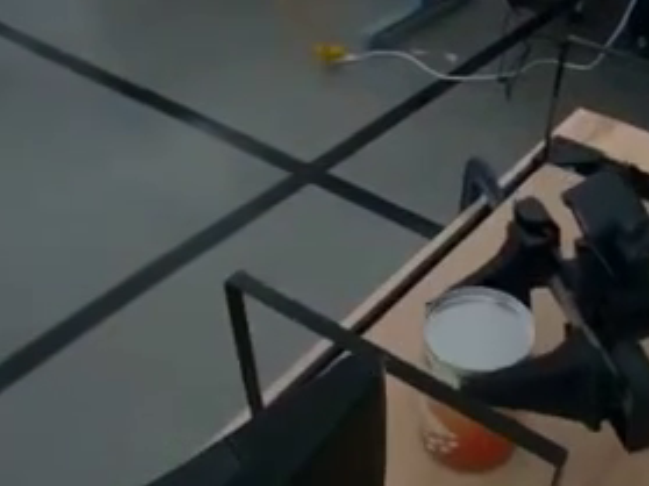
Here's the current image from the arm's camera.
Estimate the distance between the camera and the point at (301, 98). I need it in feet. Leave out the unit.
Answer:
9
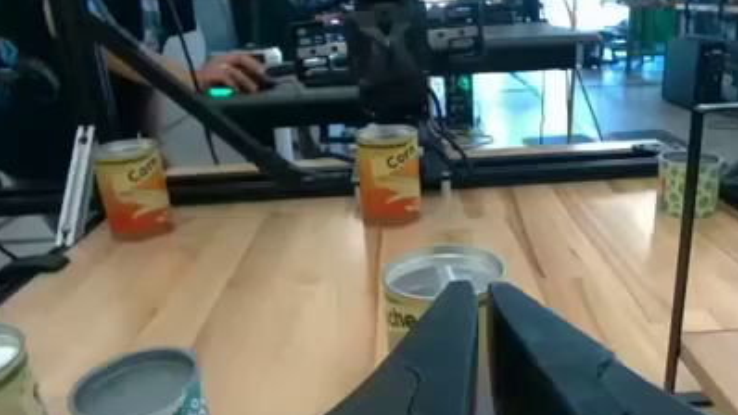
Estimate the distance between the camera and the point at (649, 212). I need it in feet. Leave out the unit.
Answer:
2
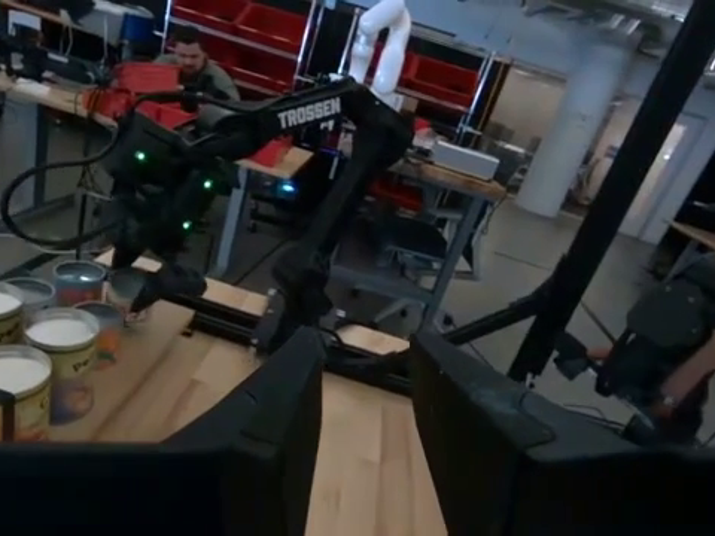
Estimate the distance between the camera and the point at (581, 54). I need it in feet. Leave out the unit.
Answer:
16
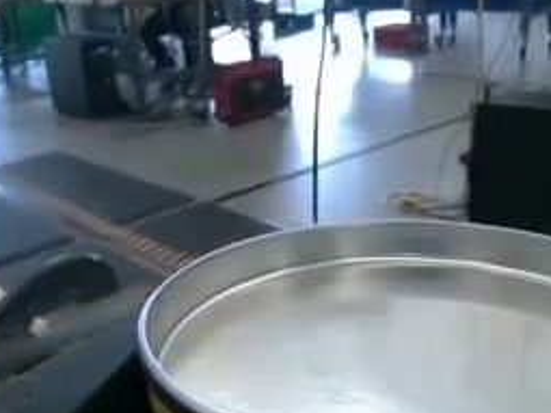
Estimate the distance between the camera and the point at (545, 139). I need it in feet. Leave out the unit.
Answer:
7
